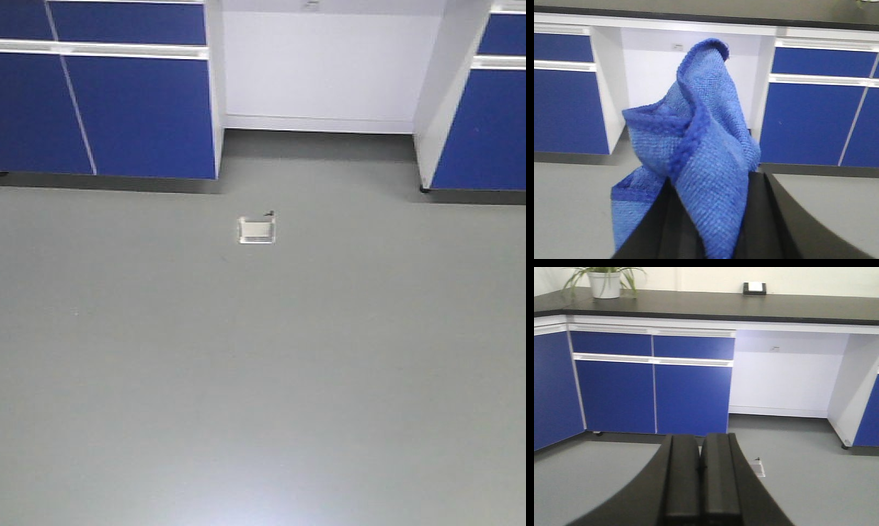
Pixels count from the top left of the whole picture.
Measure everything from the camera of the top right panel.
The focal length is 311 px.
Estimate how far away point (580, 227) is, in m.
1.18
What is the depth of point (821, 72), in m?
1.22
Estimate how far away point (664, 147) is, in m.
0.10
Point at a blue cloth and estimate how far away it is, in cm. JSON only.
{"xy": [700, 146], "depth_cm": 9.5}
